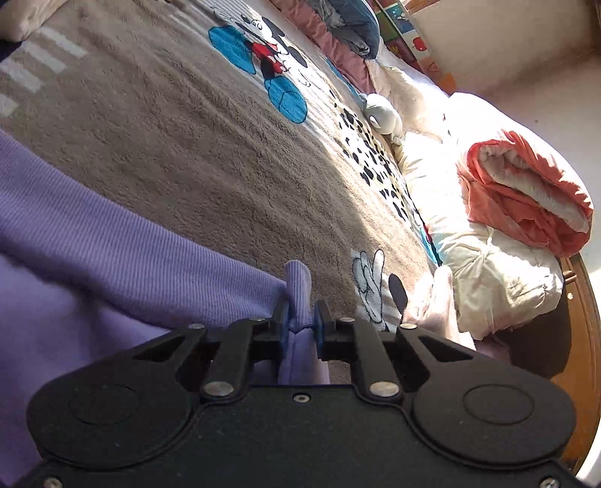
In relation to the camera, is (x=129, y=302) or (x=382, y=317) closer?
(x=129, y=302)

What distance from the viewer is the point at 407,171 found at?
0.768 m

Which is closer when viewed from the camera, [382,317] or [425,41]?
[382,317]

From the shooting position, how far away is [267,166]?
0.230 meters

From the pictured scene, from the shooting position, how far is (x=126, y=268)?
0.099m

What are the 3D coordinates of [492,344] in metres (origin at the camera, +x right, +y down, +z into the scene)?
(0.545, 0.292, 0.631)

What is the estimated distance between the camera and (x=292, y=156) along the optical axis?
0.276m

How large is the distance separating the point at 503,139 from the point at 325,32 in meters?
0.628

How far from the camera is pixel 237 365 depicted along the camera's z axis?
2.75 inches

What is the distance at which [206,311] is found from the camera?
12.3cm

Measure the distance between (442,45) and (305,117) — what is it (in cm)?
136.1

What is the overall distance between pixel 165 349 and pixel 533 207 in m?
0.859

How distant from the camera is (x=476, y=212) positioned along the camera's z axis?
2.013 ft

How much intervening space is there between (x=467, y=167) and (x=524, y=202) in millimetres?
203

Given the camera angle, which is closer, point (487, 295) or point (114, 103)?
point (114, 103)

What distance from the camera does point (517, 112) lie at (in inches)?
44.48

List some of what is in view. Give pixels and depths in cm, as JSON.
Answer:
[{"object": "orange-and-white quilt", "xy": [526, 195], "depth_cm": 57.8}, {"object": "beige garment", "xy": [501, 285], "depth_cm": 53.5}, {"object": "cartoon-print blanket", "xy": [188, 143], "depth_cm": 17.0}, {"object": "plush toy", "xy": [383, 116], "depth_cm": 70.7}]

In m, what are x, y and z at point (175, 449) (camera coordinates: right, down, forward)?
(-0.025, 0.040, 0.039)
